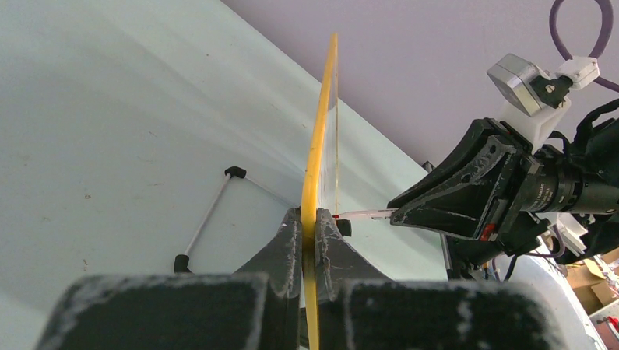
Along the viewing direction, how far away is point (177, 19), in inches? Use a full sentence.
In camera coordinates, point (177, 19) has a depth of 21.4 in.
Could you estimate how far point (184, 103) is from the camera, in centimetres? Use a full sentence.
The z-distance from the camera to point (184, 103) is 41.6 cm.
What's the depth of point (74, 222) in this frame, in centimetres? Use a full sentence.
The depth of point (74, 222) is 24.8 cm.
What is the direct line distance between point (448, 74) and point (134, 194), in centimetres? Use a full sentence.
The distance from point (448, 74) to point (134, 194) is 69.5 cm.
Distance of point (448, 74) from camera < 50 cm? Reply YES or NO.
NO
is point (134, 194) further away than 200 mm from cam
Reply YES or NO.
YES
